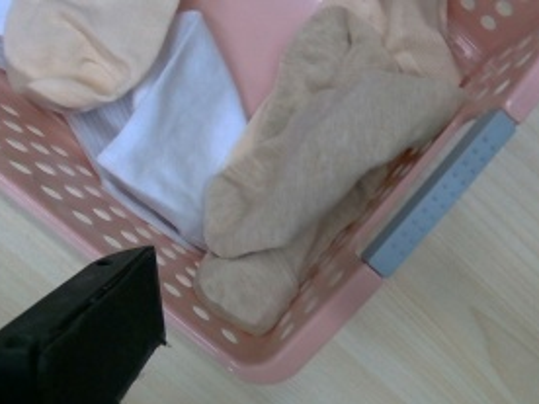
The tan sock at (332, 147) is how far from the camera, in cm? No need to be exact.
19 centimeters
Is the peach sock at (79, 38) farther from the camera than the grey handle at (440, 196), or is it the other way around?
The peach sock
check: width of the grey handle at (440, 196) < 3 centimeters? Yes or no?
Yes
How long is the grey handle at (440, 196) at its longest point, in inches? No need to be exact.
3 inches
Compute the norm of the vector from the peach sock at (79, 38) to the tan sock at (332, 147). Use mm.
133 millimeters
